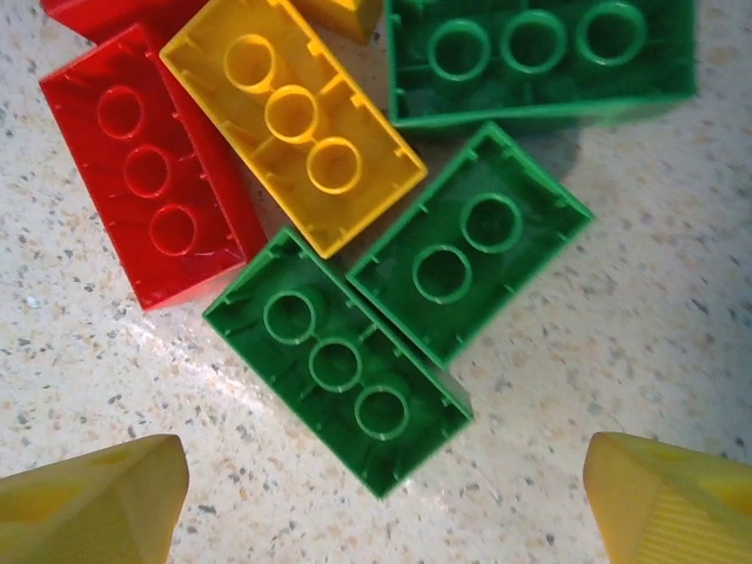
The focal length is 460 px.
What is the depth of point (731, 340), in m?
0.12
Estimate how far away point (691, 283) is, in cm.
11.9
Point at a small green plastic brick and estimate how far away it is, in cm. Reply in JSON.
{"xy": [529, 65], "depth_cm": 10.6}
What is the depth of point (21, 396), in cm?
14.9
